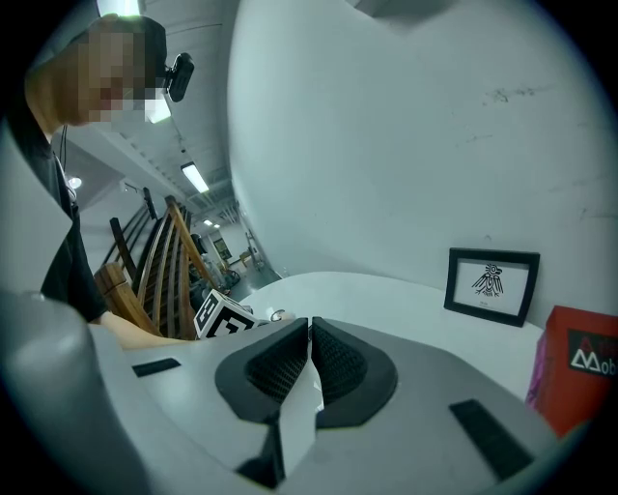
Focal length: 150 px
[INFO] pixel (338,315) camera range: 32.6 centimeters.
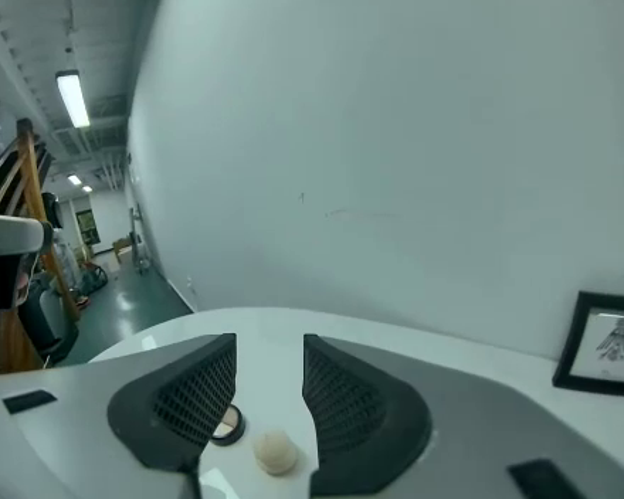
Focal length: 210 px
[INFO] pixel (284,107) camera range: 37.0 centimeters.
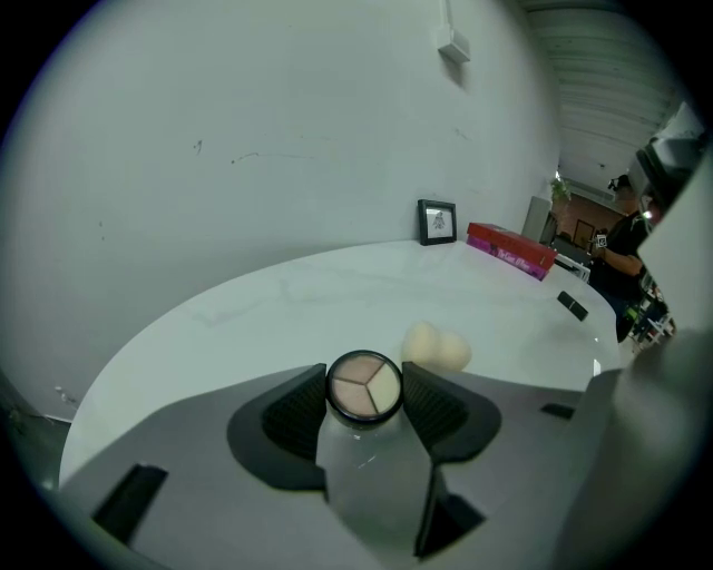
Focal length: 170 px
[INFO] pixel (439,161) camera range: 35.0 centimeters.
